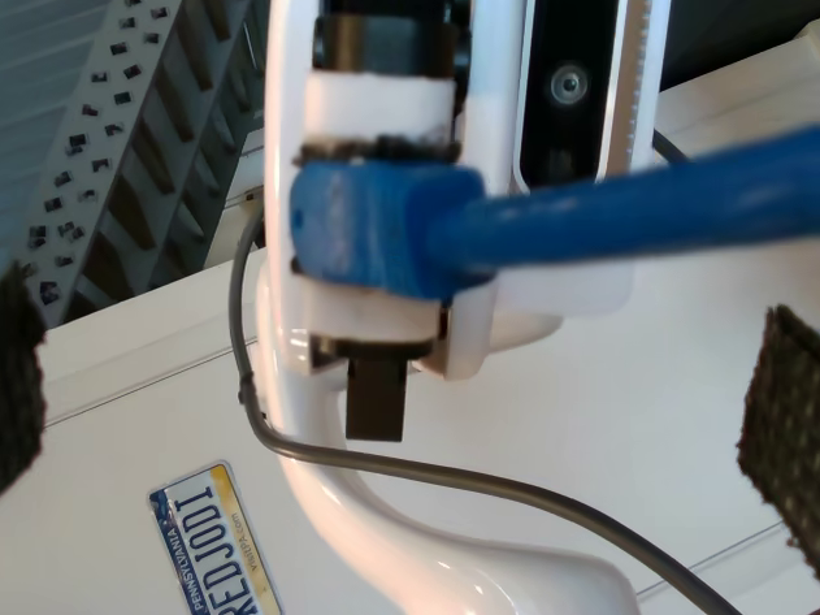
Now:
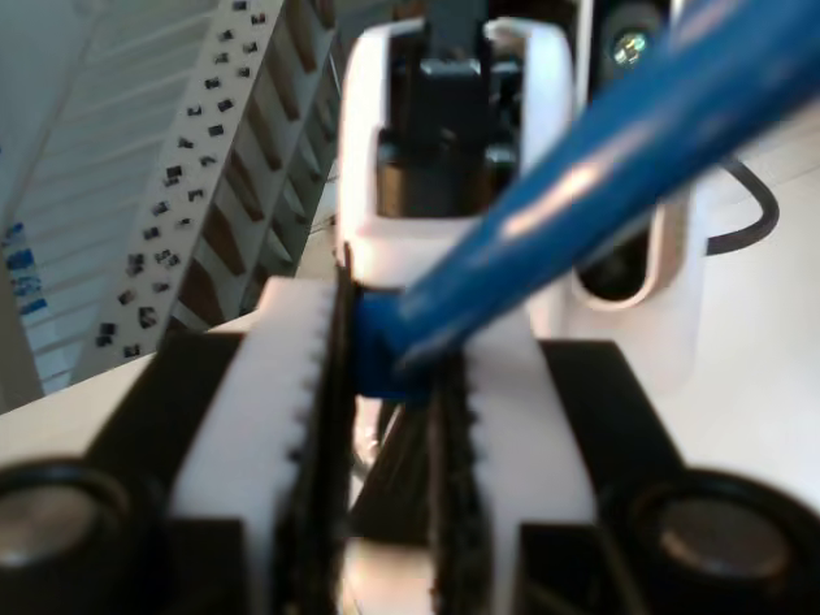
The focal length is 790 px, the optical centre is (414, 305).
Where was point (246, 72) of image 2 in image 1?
[154, 37]
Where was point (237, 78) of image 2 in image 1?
[145, 43]
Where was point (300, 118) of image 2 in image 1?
[213, 88]
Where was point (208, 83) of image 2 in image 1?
[114, 49]
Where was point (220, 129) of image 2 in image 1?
[126, 96]
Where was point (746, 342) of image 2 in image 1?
[652, 317]
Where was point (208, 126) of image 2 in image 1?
[114, 93]
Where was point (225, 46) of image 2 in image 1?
[132, 11]
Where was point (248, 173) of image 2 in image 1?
[158, 145]
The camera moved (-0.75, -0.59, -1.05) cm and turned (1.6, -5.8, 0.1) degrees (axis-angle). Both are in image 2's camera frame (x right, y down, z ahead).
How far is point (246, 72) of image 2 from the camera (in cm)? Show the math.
In image 1: (154, 37)
Lens distortion: small
With the camera's turn undone = (154, 37) rotated by (-1.6, 5.8, -0.1) degrees = (242, 69)
Disparity in x = 242 - 246 = -4 px, too small to triangulate
Depth by eye ≈ 323.0 cm
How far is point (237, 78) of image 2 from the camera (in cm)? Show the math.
In image 1: (145, 43)
Lens distortion: small
With the camera's turn undone = (145, 43) rotated by (-1.6, 5.8, -0.1) degrees = (233, 75)
Disparity in x = 233 - 237 = -4 px, too small to triangulate
Depth by eye ≈ 320.2 cm
